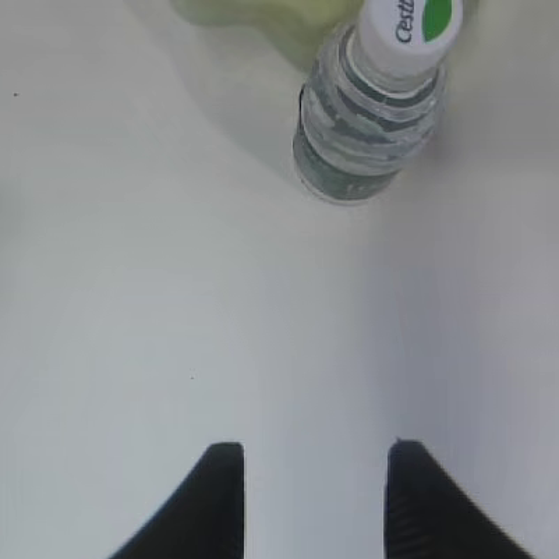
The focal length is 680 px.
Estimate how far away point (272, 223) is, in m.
0.394
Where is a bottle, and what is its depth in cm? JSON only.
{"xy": [371, 103], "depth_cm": 26.1}
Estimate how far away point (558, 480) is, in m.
0.398
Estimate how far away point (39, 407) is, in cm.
38.1
